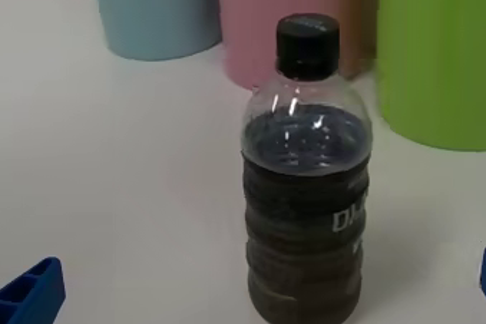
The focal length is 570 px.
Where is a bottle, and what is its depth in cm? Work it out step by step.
Location: (307, 181)
Endpoints: (243, 175), (367, 175)
Size in pixels = 367 − 243 = 124 px
Actual size ≈ 6.4 cm
Distance from the camera = focal length × actual size ÷ size in pixels = 570 × 6.4 ÷ 124 = 29.4 cm
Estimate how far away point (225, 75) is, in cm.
62.6
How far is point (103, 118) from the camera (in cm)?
55.2
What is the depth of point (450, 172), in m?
0.46
